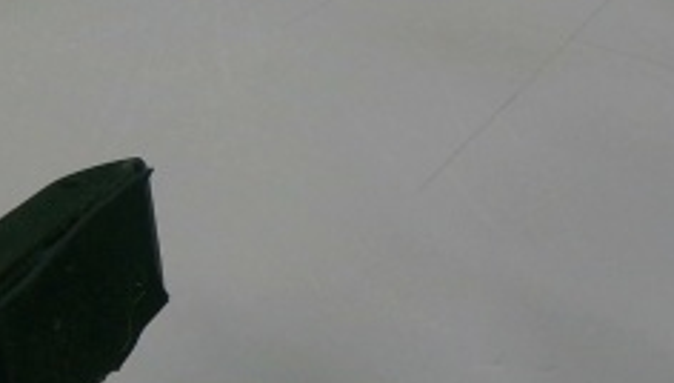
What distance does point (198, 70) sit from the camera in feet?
0.897

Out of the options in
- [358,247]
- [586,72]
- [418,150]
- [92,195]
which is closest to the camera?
[92,195]

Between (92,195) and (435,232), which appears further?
(435,232)

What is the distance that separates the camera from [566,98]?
24.6cm

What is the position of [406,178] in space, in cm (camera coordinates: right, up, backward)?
(2.5, 0.4, -21.3)

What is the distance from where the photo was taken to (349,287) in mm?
179

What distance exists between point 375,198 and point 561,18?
0.163 metres

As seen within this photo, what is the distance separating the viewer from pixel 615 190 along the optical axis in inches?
8.03

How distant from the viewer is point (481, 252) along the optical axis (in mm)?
186

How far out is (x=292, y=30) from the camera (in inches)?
11.73

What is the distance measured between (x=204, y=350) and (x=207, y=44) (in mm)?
167

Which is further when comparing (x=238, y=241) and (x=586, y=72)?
(x=586, y=72)

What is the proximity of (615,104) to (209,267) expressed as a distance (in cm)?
16.9

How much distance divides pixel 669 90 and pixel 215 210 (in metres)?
0.191

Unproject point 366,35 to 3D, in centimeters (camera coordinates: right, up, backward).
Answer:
(1.5, 7.4, -29.2)

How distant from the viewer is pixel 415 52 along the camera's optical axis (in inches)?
10.96

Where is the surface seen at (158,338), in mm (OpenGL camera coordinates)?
(-46, -38, -170)

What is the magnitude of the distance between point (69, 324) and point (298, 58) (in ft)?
0.716

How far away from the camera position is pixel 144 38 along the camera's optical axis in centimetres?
29.8

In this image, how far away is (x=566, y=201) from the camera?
0.660 feet

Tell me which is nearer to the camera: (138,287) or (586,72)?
(138,287)

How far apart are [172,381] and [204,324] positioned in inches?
0.69

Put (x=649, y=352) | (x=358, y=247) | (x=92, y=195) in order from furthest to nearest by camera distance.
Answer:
1. (x=358, y=247)
2. (x=649, y=352)
3. (x=92, y=195)
